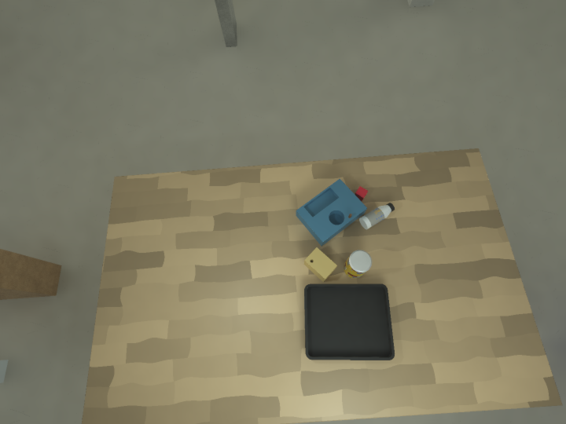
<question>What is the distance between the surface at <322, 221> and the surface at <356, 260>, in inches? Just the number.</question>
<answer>7.0</answer>
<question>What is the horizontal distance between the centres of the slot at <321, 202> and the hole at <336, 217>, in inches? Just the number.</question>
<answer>2.8</answer>
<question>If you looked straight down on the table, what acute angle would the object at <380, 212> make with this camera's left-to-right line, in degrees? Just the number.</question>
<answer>31</answer>
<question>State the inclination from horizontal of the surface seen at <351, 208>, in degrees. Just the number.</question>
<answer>0</answer>
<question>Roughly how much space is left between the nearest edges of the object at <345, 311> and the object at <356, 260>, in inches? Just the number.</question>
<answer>0.8</answer>
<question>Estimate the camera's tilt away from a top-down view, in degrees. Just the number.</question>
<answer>20</answer>
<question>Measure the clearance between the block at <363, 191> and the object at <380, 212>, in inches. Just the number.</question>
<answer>2.0</answer>
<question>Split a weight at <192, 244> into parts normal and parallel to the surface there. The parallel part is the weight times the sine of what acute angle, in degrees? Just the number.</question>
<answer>0</answer>
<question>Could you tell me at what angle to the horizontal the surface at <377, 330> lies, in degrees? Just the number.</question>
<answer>0</answer>
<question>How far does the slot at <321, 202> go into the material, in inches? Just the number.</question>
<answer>0.8</answer>
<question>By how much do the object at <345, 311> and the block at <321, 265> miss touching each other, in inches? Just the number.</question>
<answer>0.4</answer>
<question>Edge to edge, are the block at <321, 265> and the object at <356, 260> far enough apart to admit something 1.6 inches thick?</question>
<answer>no</answer>
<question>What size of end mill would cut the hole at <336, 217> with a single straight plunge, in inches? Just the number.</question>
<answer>2.0</answer>
